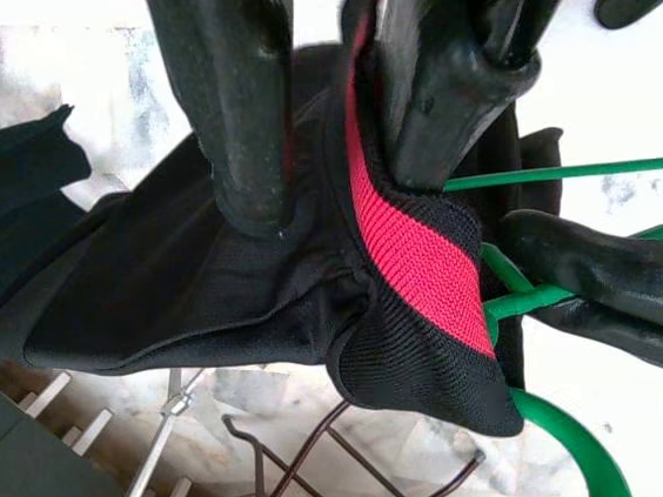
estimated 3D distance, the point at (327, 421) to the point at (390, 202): 108.1 cm.
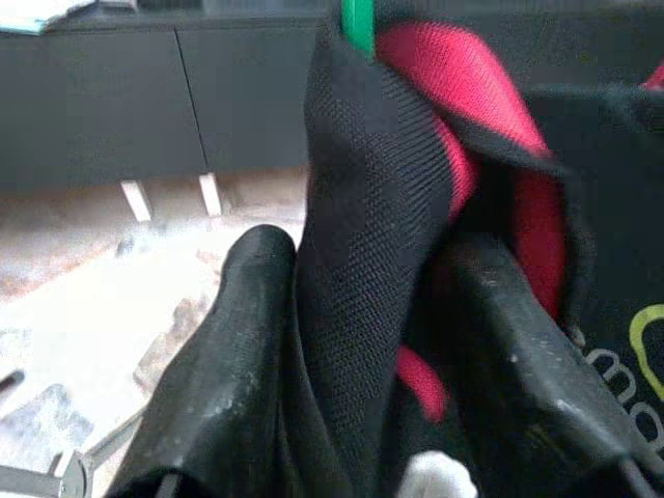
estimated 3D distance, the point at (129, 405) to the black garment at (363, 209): 85.7 cm.
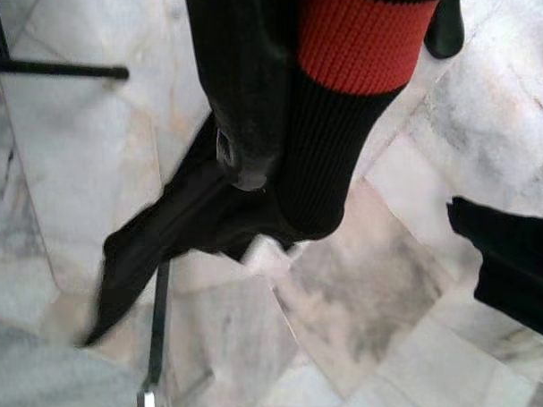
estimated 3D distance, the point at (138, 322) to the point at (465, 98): 74.0 cm.
